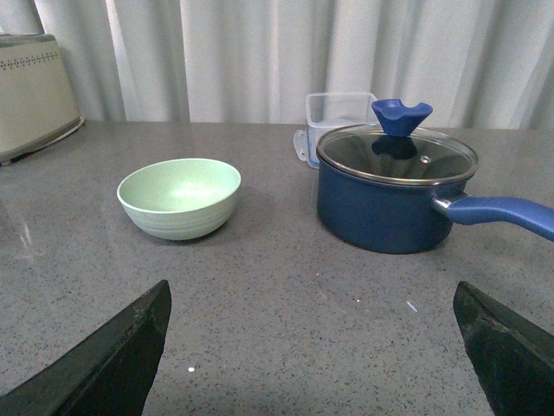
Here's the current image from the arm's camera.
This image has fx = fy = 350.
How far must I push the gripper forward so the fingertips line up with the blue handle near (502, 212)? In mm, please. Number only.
158
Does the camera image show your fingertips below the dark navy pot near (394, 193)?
Yes.
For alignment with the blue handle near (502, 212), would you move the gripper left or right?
right
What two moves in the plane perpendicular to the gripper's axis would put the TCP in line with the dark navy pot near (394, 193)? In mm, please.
right by 101, down by 77
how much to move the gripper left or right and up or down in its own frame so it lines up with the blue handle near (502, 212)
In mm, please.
right by 169, down by 66
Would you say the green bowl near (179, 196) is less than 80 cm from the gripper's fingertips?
Yes.
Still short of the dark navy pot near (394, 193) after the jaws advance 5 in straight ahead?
Yes.
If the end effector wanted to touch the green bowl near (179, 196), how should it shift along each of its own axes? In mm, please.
left by 134, down by 133, forward by 315
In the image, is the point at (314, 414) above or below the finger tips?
Below.
